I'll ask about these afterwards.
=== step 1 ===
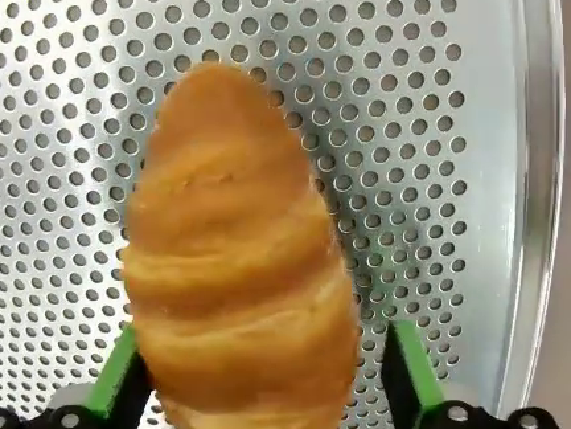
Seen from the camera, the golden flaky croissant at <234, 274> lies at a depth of 0.108 metres.
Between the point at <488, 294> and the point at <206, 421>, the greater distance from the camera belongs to the point at <488, 294>.
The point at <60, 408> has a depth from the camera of 0.093 metres.
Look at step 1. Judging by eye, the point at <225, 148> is 0.107 metres from the camera.
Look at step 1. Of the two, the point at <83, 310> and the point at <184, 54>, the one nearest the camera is the point at <184, 54>.
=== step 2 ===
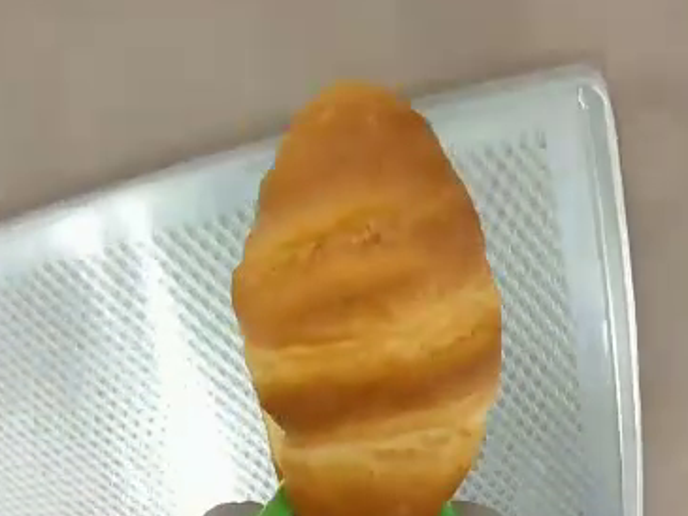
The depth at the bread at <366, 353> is 0.105 metres.
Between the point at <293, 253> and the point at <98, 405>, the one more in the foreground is the point at <293, 253>.
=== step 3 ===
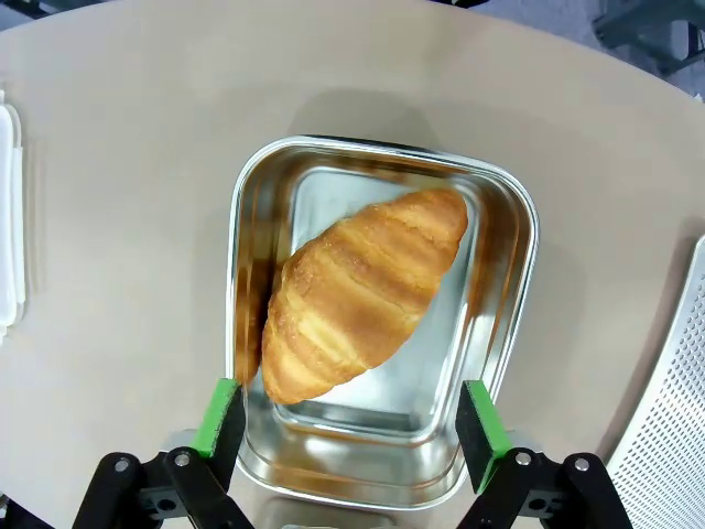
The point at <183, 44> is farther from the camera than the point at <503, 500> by 0.114 metres.
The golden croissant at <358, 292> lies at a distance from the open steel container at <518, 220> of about 0.076 metres.
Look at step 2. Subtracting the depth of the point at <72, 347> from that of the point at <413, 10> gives -0.045 metres.
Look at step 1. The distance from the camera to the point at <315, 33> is 0.125 metres.
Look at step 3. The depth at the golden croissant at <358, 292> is 0.176 metres.
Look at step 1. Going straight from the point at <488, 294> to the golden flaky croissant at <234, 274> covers 0.099 metres.
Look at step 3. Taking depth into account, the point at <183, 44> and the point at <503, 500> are 0.249 metres apart.
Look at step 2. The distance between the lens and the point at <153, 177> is 0.291 metres.
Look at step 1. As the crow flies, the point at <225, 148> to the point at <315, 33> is 0.045 metres.
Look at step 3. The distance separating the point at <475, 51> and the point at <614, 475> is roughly 0.326 metres.
